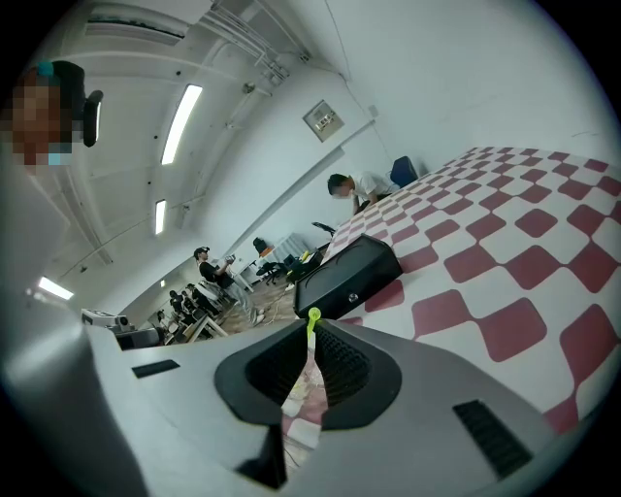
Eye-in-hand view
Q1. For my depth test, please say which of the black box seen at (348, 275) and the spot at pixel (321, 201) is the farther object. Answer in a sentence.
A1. The spot at pixel (321, 201) sits farther back.

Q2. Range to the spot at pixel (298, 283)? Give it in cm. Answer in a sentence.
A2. The depth is 42 centimeters.

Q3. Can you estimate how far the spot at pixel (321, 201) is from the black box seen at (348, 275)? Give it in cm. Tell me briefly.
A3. Just about 256 centimeters.

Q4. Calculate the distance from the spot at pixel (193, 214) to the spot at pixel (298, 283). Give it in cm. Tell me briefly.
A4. 508 centimeters

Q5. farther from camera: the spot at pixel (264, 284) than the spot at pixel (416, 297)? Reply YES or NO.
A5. YES.

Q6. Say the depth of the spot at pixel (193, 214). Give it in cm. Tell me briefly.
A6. Around 381 centimeters.

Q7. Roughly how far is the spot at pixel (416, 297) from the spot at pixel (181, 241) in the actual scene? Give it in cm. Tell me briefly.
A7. About 566 centimeters.

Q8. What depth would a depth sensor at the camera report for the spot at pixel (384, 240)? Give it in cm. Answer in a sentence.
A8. Its depth is about 44 centimeters.

